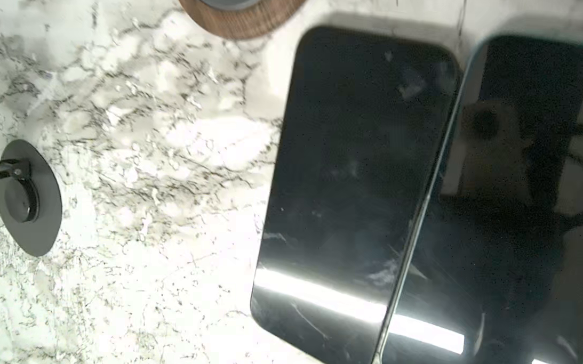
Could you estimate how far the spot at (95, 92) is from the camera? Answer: roughly 24.1cm
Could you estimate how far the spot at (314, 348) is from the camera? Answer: roughly 17.9cm
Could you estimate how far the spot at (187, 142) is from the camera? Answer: roughly 20.9cm
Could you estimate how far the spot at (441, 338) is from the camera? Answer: roughly 14.9cm
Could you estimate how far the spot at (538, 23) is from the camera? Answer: roughly 12.9cm
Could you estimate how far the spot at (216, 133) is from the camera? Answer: roughly 20.0cm
